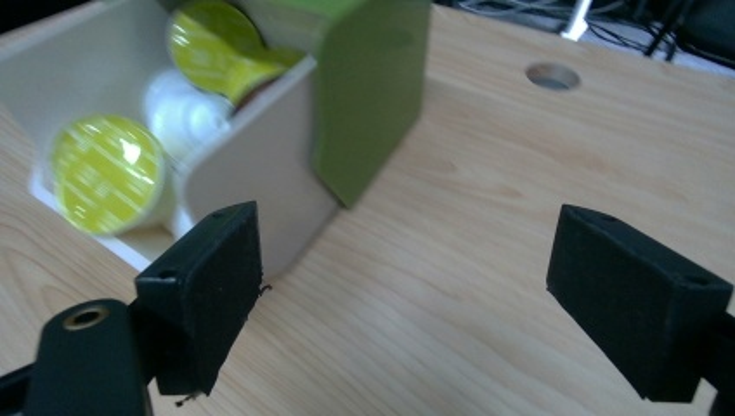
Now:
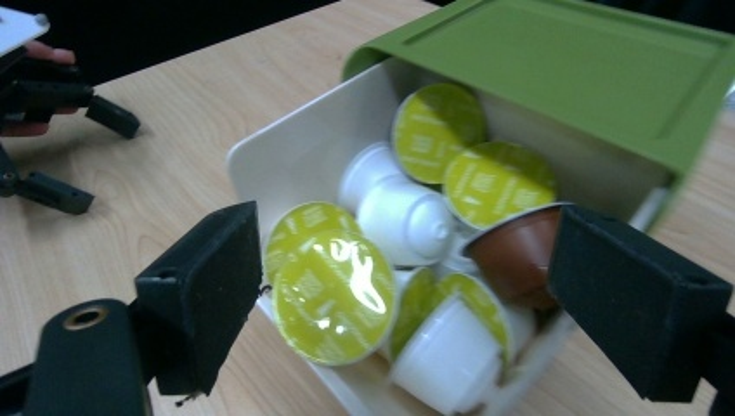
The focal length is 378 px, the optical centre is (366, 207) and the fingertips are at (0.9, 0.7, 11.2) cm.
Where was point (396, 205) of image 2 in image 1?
[177, 108]
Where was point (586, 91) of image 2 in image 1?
out of view
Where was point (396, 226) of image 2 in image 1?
[177, 122]
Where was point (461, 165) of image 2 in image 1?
[240, 71]
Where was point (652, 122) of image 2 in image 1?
out of view
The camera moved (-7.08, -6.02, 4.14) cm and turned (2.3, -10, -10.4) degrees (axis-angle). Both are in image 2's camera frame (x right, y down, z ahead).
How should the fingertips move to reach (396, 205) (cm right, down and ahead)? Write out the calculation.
In image 1: (177, 108)
Lens distortion: small
Without the rotation = (177, 108) rotated by (-2.3, 10, 10.4) degrees = (272, 105)
Parallax in x = 272 - 396 = -124 px
Pixels from centre = 272 - 366 = -94 px
Depth = (focal length * move right - pixels from centre * move ahead) / parallax = (378 * (-7.08) - (-94) * 4.14) / (-124) = (-2676.24 - (-389.16)) / (-124) = -2287.08 / (-124) = 18.4 cm
Right of the camera = (x - centre x) * depth / focal length = (396 - 366) * 18.4 / 378 = 1.5 cm
Down from the camera = (y - centre y) * depth / focal length = (205 - 207) * 18.4 / 378 = -0.1 cm
From the fingertips = (right, down, depth) - fingertips = (1.5, -0.1, 18.4) - (0.9, 0.7, 11.2) = (0.6, -0.8, 7.2) cm
Between the fingers? no
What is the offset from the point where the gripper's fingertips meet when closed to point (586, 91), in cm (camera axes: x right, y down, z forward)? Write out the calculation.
In image 1: out of view, so can't triangulate
Depth by eye ~ 15.5 cm
Right of the camera = (x - centre x) * depth / focal length = (586 - 366) * 15.5 / 378 = 9.0 cm
Down from the camera = (y - centre y) * depth / focal length = (91 - 207) * 15.5 / 378 = -4.8 cm
From the fingertips = (right, down, depth) - fingertips = (9.0, -4.8, 15.5) - (0.9, 0.7, 11.2) = (8.1, -5.5, 4.3) cm
Between the fingers? no
